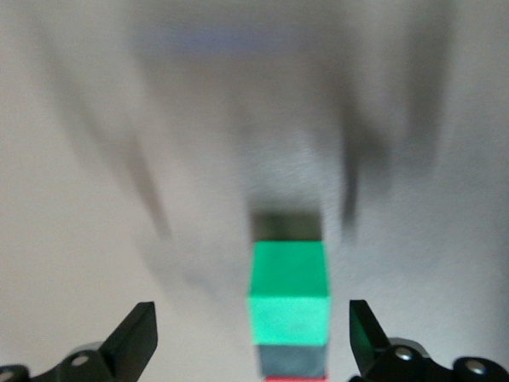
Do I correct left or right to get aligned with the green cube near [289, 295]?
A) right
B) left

A)

